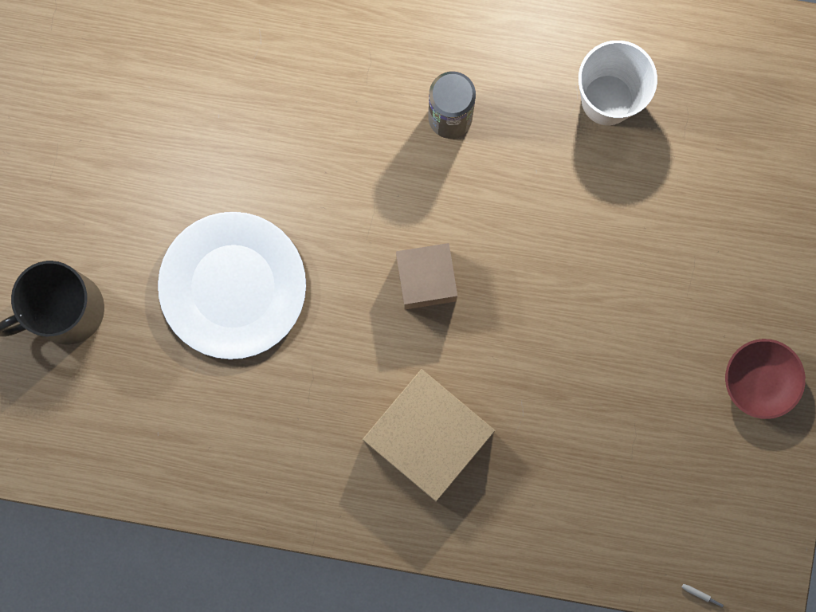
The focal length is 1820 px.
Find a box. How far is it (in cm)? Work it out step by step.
Pixel: (429, 435)
Opposite edges: (391, 404), (465, 466)
Size in pixels = sqrt((465 - 391)^2 + (466 - 404)^2) = 97 px
Physical size ≈ 11.1 cm
Distance from the camera = focal length * physical size / size in pixels = 1820 * 11.1 / 97 = 208.3 cm
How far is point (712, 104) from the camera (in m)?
2.187
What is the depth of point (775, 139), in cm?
218.2
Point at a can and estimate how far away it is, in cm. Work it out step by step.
Pixel: (451, 104)
Opposite edges: (429, 104), (474, 105)
Size in pixels = sqrt((474 - 429)^2 + (105 - 104)^2) = 45 px
Physical size ≈ 5.0 cm
Distance from the camera = focal length * physical size / size in pixels = 1820 * 5.0 / 45 = 202.2 cm
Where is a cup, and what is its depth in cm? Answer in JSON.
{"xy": [616, 81], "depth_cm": 218.6}
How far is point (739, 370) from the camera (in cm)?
214.8
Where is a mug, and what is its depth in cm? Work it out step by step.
Pixel: (54, 304)
Opposite edges: (11, 296), (104, 308)
Size in pixels = sqrt((104 - 11)^2 + (308 - 296)^2) = 94 px
Physical size ≈ 11.4 cm
Distance from the camera = focal length * physical size / size in pixels = 1820 * 11.4 / 94 = 220.7 cm
